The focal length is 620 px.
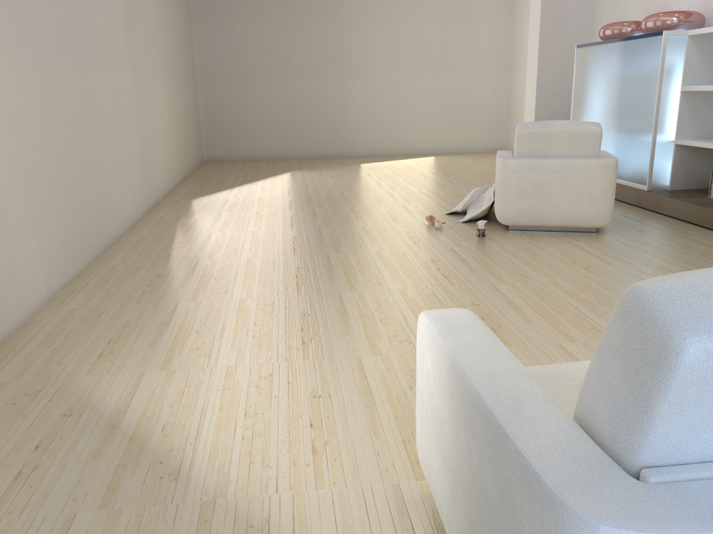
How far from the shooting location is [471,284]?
3613mm

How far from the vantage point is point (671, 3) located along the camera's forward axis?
247 inches

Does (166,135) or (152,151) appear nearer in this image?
(152,151)

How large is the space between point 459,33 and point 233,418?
9825 millimetres

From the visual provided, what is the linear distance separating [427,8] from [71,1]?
7.47m

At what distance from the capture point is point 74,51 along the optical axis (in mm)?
4140

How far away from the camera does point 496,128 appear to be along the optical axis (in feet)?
36.5

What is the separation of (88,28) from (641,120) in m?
4.78

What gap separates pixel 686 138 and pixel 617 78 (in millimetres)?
944

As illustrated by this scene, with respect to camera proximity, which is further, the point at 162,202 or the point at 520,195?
the point at 162,202

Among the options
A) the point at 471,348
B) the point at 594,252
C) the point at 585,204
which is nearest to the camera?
the point at 471,348

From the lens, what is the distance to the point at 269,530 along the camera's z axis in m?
1.61

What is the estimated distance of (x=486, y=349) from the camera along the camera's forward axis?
4.25 feet

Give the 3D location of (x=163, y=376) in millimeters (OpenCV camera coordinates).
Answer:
(-786, 446, 2512)

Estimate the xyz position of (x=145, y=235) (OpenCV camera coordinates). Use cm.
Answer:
(-173, -26, 508)

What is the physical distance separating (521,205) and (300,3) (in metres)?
6.97

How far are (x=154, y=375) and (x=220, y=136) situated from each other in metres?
8.62

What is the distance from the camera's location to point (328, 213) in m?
5.83

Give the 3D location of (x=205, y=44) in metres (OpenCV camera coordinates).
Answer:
(-2.48, -3.66, 10.16)

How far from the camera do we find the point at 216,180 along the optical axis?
828 centimetres

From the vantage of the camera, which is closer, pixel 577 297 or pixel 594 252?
pixel 577 297

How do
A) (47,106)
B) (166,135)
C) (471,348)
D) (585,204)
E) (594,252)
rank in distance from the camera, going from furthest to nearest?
(166,135) → (585,204) → (594,252) → (47,106) → (471,348)

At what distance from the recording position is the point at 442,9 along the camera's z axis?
34.3ft
